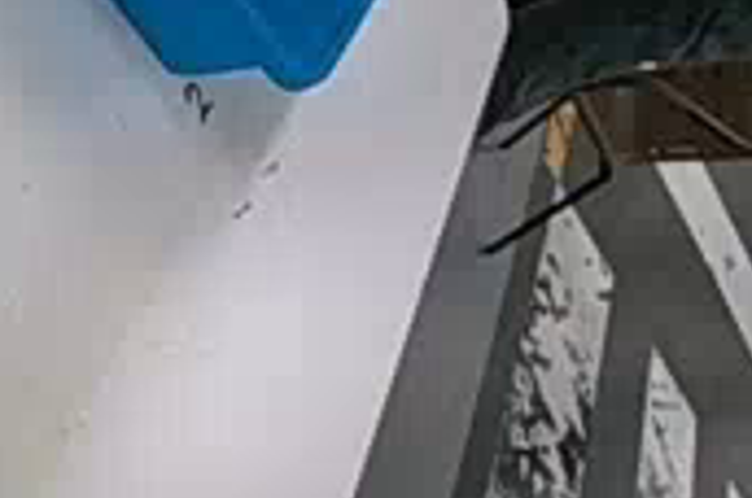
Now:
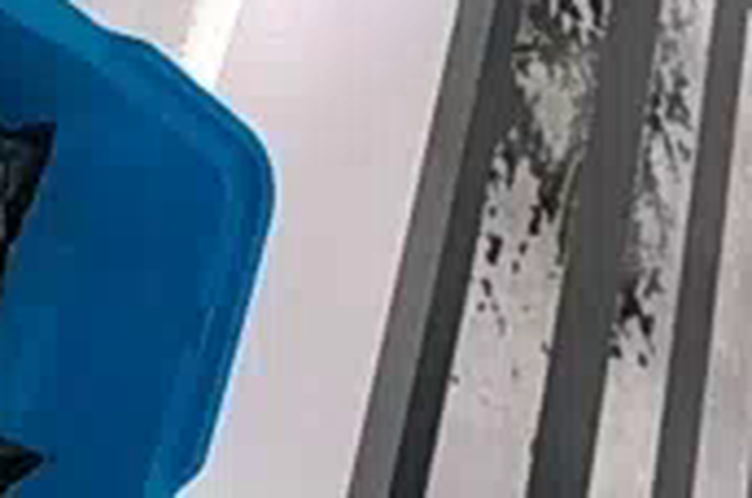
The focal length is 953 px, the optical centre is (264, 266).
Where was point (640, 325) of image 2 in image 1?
out of view
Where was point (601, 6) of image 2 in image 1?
[574, 469]
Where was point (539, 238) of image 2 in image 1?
out of view
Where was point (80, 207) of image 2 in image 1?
out of view
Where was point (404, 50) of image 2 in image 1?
out of view
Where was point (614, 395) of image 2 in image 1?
out of view
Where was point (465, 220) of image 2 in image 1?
out of view
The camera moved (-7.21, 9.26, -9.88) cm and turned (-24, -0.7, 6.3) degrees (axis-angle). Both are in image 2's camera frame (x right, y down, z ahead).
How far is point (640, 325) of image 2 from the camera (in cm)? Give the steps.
Same point in image 1: out of view, so can't triangulate
Depth ≈ 267.5 cm
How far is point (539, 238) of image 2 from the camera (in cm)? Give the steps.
Same point in image 1: out of view, so can't triangulate
Depth ≈ 225.0 cm
